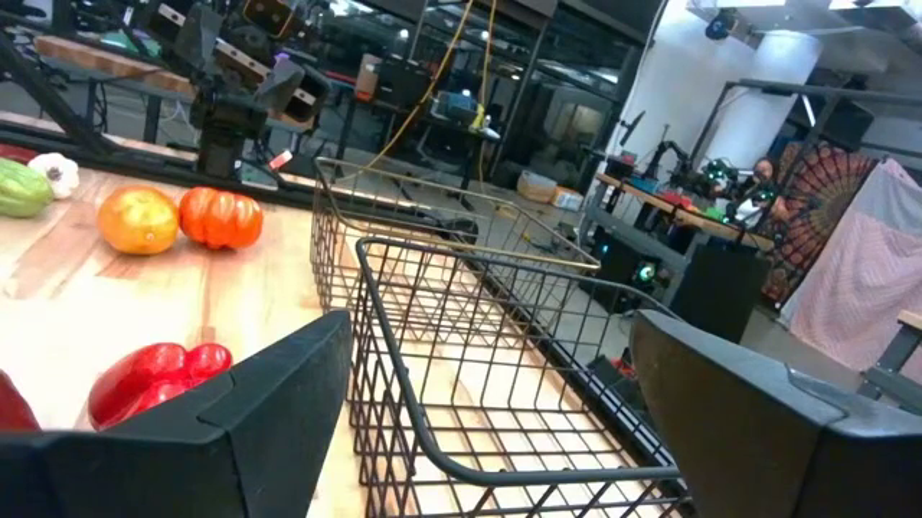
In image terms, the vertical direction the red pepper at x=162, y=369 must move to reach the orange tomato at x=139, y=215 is up.
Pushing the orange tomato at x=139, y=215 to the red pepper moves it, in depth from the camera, closer
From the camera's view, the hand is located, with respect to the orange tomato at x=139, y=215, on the right.
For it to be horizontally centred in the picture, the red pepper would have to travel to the right.
